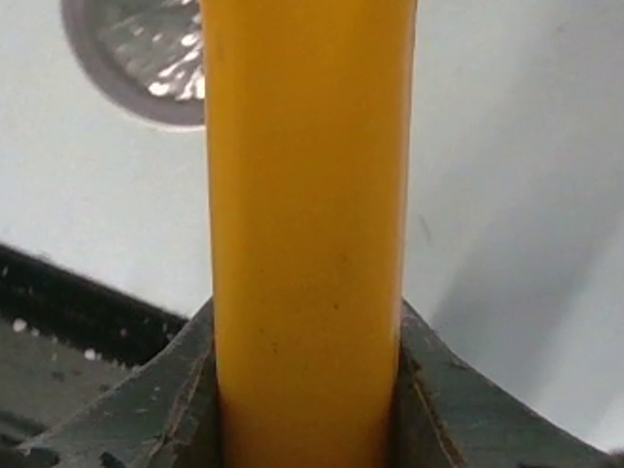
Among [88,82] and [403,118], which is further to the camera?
[88,82]

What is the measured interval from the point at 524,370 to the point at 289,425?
0.290 meters

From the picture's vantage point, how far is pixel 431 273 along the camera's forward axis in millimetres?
349

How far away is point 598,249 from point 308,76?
11.51 inches

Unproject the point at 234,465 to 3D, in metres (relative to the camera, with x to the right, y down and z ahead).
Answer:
(-0.010, 0.029, 0.103)

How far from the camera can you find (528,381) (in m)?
0.371

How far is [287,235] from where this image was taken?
8.9 centimetres

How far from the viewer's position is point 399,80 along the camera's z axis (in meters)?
0.084

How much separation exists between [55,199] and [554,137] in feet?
0.666

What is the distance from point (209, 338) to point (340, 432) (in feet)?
0.086

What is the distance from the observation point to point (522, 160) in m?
0.331

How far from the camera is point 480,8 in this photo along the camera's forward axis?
0.308 m

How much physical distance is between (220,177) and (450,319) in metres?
0.281

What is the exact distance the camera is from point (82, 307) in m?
0.355

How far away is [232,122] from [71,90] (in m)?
0.248

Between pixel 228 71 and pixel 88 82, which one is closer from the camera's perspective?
pixel 228 71

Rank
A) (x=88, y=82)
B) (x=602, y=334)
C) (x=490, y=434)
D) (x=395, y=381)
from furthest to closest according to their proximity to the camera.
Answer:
1. (x=602, y=334)
2. (x=88, y=82)
3. (x=395, y=381)
4. (x=490, y=434)

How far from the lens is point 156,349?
0.363 metres

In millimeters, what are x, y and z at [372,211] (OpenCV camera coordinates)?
(7, -3, 89)

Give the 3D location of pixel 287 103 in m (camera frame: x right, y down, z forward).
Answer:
(-0.003, -0.014, 0.084)

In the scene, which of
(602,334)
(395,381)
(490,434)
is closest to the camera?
(490,434)

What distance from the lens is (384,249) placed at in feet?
0.300
